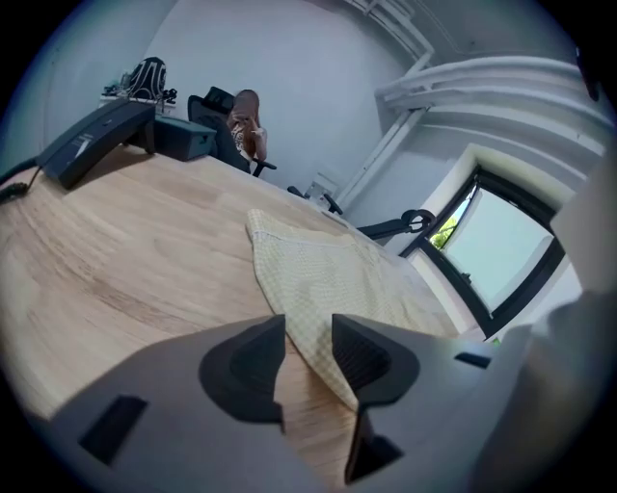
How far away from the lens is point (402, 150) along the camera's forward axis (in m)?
1.28

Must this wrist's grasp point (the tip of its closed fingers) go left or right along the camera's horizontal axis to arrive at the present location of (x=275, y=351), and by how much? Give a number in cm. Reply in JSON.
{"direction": "left", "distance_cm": 2.9}

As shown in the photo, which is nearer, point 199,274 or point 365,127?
point 199,274

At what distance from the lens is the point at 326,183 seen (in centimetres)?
173.0

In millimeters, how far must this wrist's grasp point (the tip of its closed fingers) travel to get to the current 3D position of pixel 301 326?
31

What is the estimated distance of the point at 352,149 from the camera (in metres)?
1.54

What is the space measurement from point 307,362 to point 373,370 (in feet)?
0.24

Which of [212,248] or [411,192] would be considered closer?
[212,248]

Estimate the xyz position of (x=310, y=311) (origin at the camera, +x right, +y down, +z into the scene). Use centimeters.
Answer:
(0.2, 7.0, 14.4)

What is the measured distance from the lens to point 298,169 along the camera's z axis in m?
1.61

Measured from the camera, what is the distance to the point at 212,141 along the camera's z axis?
1.004 ft

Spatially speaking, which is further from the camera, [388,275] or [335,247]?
[388,275]

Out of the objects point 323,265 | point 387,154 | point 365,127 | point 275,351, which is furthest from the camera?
point 365,127

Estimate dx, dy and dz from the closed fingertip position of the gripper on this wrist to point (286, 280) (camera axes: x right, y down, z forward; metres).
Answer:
(-0.033, -0.012, 0.051)

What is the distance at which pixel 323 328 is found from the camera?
13.7 cm

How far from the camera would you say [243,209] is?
226 millimetres

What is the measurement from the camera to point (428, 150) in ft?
3.20

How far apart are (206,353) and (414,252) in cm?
149.6

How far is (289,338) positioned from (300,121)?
1834 millimetres

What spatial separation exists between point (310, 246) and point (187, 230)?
0.577 feet

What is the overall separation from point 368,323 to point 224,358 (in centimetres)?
7.7

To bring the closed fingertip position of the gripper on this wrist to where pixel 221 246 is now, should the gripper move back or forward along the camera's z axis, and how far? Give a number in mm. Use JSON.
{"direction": "forward", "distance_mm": 37}

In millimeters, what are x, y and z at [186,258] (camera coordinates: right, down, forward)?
(-113, 13, 112)

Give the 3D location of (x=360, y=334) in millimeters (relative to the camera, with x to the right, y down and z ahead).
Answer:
(27, 48, 67)

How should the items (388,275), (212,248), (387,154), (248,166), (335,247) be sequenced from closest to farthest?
(212,248) < (335,247) < (388,275) < (248,166) < (387,154)

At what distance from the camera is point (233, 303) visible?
11.2cm

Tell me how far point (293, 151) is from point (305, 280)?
1.71m
